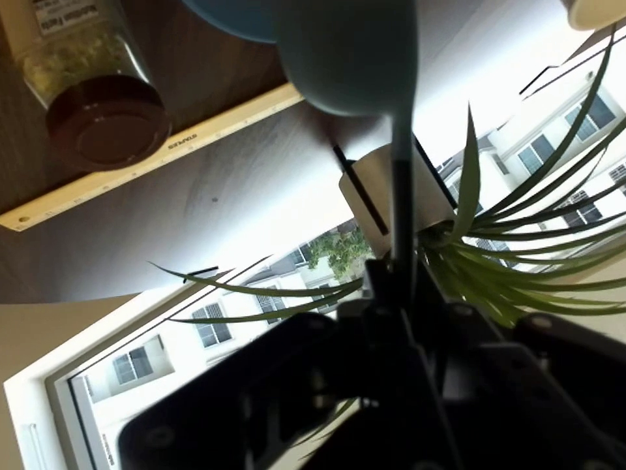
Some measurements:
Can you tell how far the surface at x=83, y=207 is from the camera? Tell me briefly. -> Depth: 41.1 centimetres.
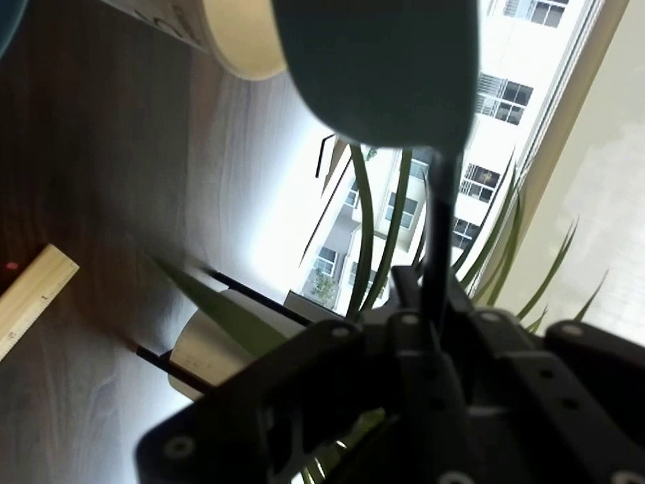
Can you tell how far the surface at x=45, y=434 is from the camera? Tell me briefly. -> Depth: 34.5 centimetres.
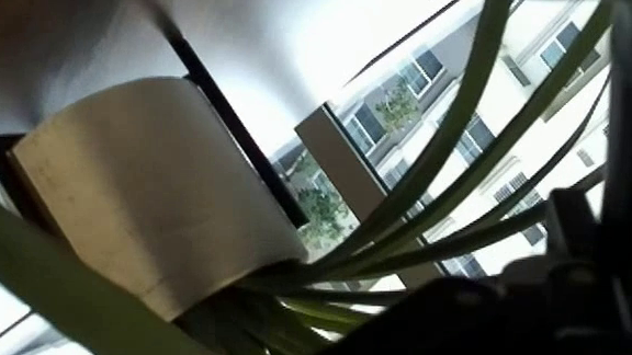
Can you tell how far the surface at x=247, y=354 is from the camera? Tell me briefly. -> Depth: 32.4 centimetres.
